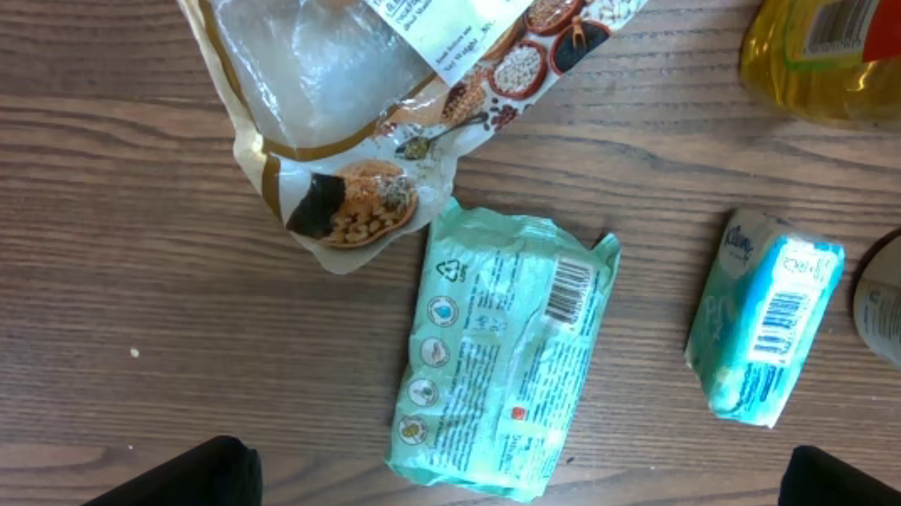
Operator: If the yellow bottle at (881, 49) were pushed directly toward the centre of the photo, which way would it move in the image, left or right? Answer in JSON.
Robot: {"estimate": "left"}
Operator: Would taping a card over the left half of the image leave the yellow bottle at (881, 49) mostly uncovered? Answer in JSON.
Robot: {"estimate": "yes"}
